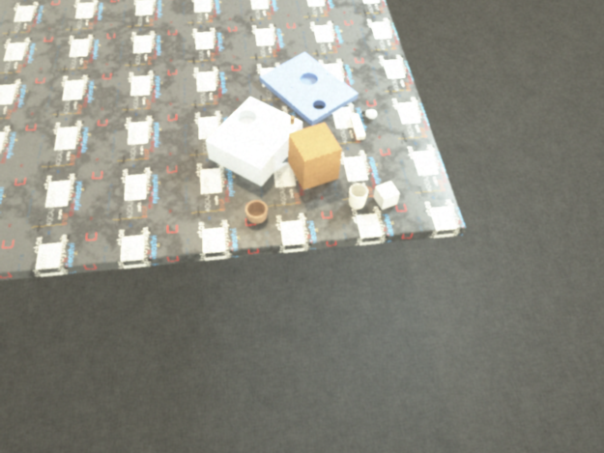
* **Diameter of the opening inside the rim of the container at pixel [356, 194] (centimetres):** 3
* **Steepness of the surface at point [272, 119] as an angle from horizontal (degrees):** 0
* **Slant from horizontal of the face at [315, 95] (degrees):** 1
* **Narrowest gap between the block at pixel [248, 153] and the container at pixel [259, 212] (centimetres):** 5
